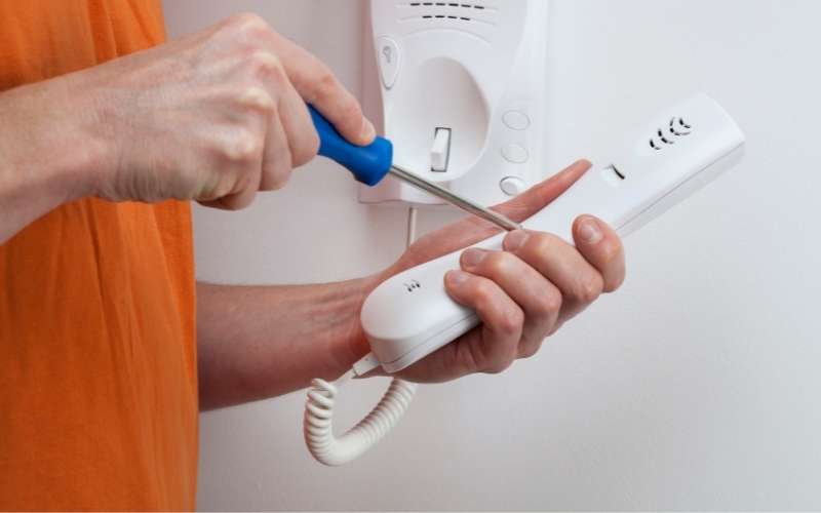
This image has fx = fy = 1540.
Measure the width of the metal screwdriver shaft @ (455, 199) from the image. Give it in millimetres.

5 mm

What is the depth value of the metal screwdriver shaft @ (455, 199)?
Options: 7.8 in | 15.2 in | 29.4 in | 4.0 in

29.4 in

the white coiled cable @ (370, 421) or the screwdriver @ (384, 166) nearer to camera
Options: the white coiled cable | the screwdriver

the screwdriver

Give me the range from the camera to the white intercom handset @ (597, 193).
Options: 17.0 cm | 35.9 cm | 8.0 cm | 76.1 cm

76.1 cm

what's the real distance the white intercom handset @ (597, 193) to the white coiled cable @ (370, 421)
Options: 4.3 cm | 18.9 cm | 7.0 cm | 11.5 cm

18.9 cm

